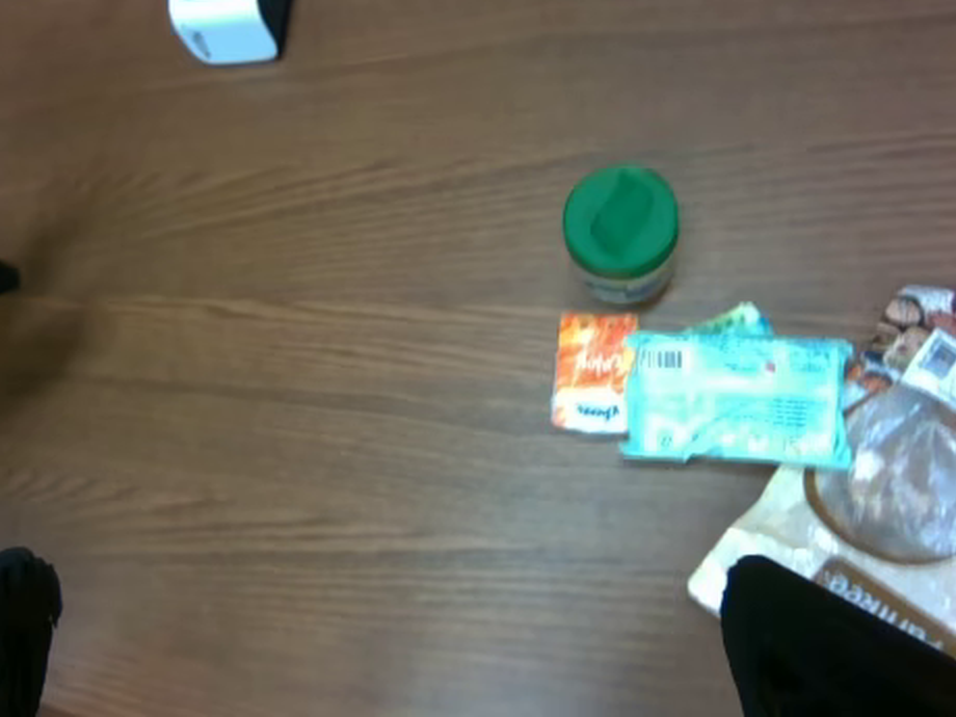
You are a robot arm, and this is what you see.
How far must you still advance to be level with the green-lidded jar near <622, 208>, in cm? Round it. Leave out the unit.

32

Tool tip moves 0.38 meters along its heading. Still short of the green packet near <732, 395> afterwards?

no

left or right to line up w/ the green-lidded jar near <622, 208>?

right

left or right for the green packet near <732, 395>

right

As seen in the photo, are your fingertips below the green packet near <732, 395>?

yes

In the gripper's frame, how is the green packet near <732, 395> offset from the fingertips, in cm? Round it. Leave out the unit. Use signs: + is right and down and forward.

[19, 12, 27]

